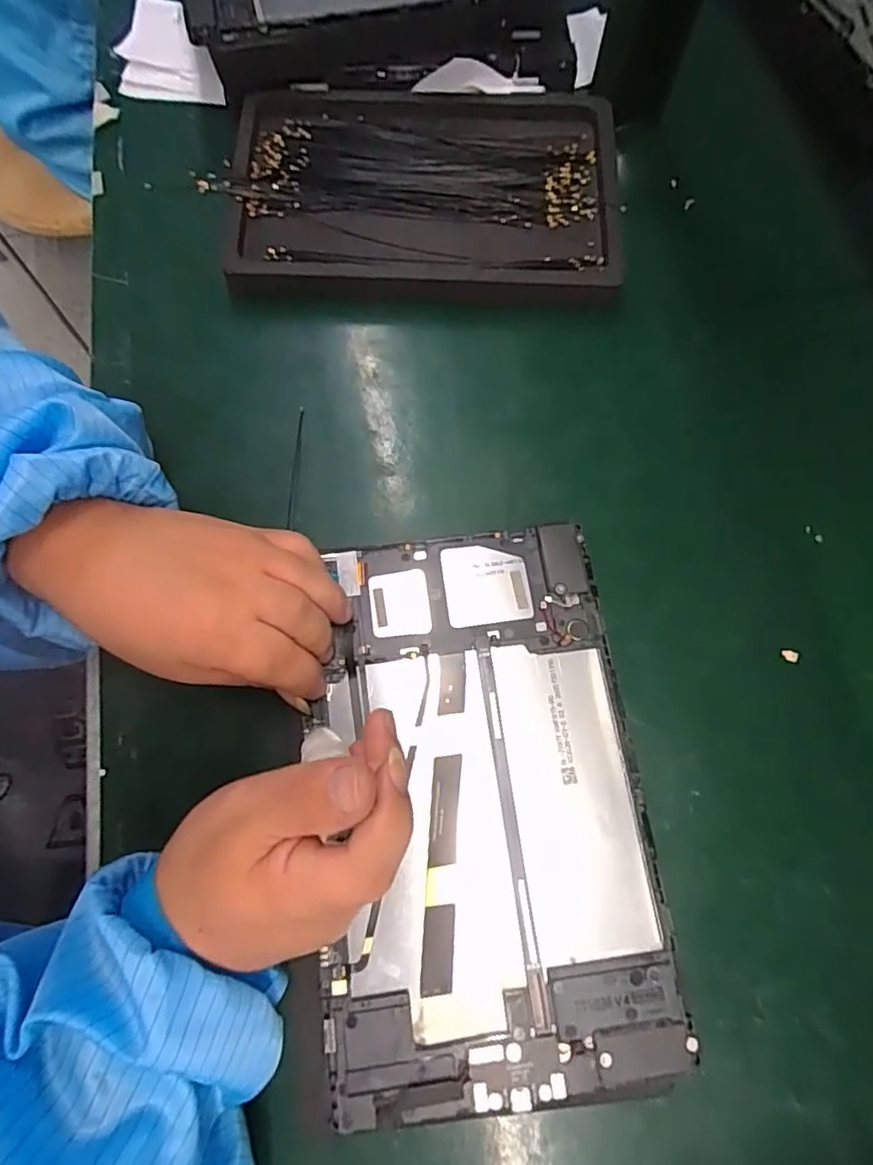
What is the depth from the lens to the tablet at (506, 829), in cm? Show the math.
Edges: (442, 539), (514, 1115)
True size across the view ≈ 26.5 cm
Apparent size = √((514 - 442)² + (1115 - 539)²) = 580 px
Focal length ≈ 600 px
Distance from the camera = focal length × true size / apparent size = 600 × 26.5 / 580 = 27.4 cm
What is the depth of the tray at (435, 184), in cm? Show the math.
Edges: (197, 187), (618, 195)
True size across the view ≈ 27.4 cm
Apparent size = √((618 - 197)² + (195 - 187)²) = 421 px
Distance from the camera = focal length × true size / apparent size = 600 × 27.4 / 421 = 39.0 cm
